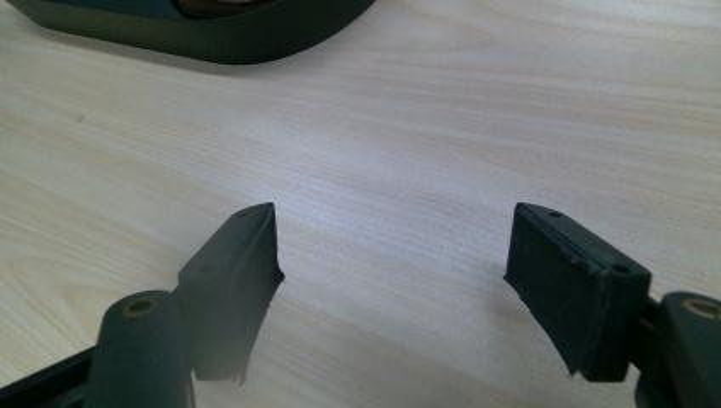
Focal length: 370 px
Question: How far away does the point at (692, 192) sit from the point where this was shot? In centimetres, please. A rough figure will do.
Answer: Around 12 centimetres

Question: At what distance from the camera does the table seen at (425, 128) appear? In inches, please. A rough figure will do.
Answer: Around 6 inches

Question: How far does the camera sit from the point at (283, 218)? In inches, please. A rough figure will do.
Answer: Around 6 inches

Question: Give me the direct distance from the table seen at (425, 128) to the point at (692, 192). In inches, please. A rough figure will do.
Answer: Around 4 inches

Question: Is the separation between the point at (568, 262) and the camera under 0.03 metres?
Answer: No

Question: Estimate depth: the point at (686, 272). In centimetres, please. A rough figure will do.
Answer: Around 11 centimetres

